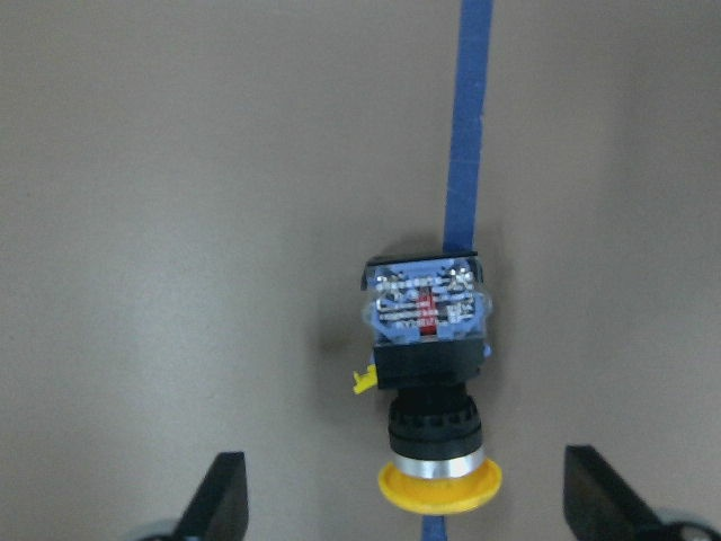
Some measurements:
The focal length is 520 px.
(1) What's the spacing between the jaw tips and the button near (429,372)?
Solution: Approx. 2.9 cm
